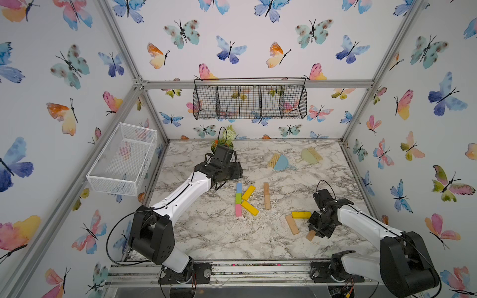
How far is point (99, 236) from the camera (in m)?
0.719
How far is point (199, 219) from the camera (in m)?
0.898
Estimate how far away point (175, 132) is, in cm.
121.5
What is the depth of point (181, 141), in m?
1.252
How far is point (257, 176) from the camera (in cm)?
105.9
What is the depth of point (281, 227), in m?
0.876
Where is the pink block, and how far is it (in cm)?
(238, 208), 93.1 cm
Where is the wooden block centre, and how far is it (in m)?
(293, 228), 0.867 m
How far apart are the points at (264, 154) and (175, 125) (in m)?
0.594
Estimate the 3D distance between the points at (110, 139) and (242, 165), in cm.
64.7
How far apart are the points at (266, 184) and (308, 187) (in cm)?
22.8
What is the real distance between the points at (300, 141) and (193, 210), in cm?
78.7
